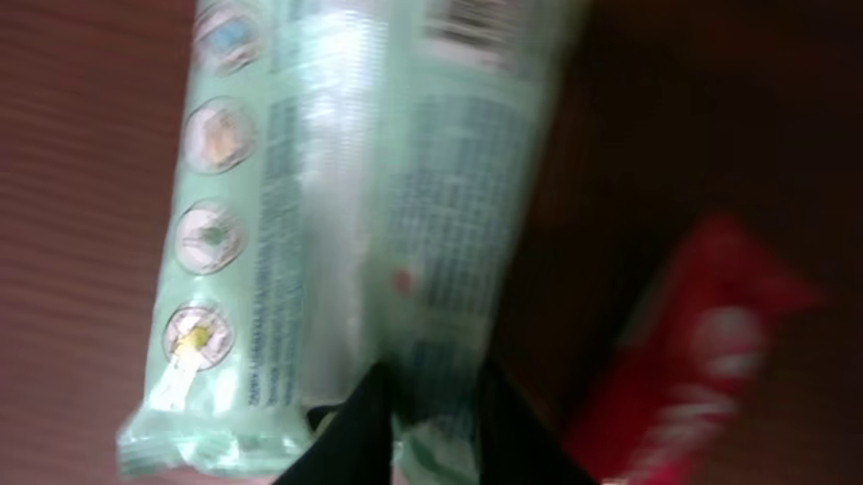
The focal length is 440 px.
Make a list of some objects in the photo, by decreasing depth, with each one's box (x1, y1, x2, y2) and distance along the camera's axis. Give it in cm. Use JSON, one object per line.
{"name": "red candy wrapper", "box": [564, 214, 821, 485], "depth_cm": 9.2}
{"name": "light green plastic packet", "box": [117, 0, 383, 476], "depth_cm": 8.8}
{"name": "light green plastic packet", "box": [365, 0, 587, 485], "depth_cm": 8.8}

